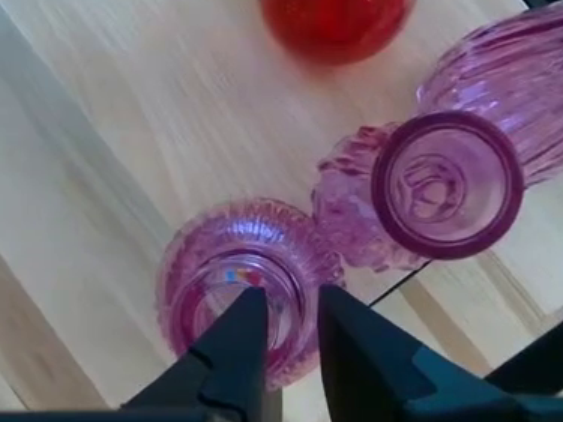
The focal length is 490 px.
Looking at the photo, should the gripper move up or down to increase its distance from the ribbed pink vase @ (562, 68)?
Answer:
Down
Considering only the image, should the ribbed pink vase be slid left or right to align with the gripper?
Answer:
Left
